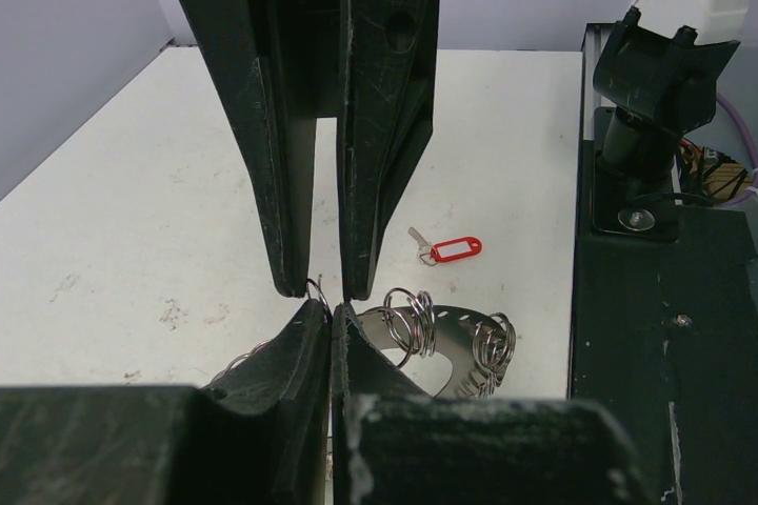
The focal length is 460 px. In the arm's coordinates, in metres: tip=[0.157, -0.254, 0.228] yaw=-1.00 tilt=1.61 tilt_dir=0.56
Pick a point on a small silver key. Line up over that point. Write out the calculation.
Small silver key: pixel (424, 253)
Going straight down, the gripper lands at: (384, 490)
Error right in the image: about 0.049 m
Error up in the image: about 0.210 m
Image right, in the arm's axes = (cos(yaw), sin(yaw)) = (cos(-1.00), sin(-1.00)) = (0.540, -0.841)
Image up, in the arm's axes = (-sin(yaw), cos(yaw)) = (0.841, 0.540)
Move = error right * image right + error up * image up = 0.049 * (0.540, -0.841) + 0.210 * (0.841, 0.540) = (0.203, 0.072) m
New position = tip + move = (0.157, -0.254) + (0.203, 0.072) = (0.360, -0.182) m
Distance to move = sqrt(0.203^2 + 0.072^2) = 0.215 m
Lined up already (within 0.02 m)? 0.215 >= 0.02, so no
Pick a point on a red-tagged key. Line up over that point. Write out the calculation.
Red-tagged key: pixel (455, 249)
Going straight down, the gripper lands at: (384, 490)
Error right in the image: about 0.078 m
Error up in the image: about 0.208 m
Image right, in the arm's axes = (cos(yaw), sin(yaw)) = (cos(-1.00), sin(-1.00)) = (0.540, -0.841)
Image up, in the arm's axes = (-sin(yaw), cos(yaw)) = (0.841, 0.540)
Move = error right * image right + error up * image up = 0.078 * (0.540, -0.841) + 0.208 * (0.841, 0.540) = (0.217, 0.047) m
New position = tip + move = (0.157, -0.254) + (0.217, 0.047) = (0.374, -0.207) m
Distance to move = sqrt(0.217^2 + 0.047^2) = 0.222 m
Lined up already (within 0.02 m)? 0.222 >= 0.02, so no
